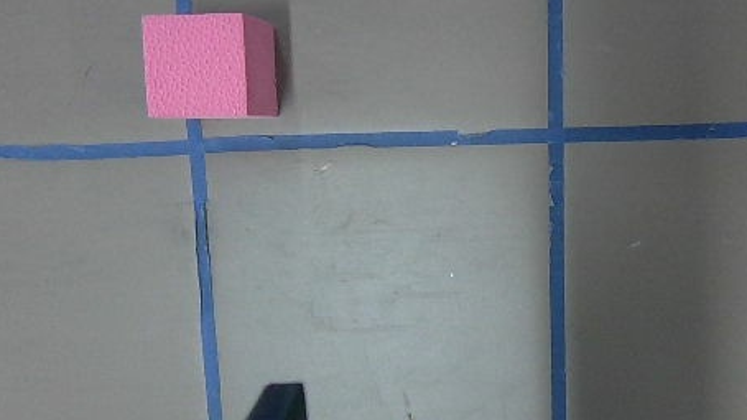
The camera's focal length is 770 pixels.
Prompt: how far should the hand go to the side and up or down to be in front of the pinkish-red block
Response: 178 mm left, 62 mm up

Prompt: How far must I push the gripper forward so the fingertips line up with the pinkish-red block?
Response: 303 mm

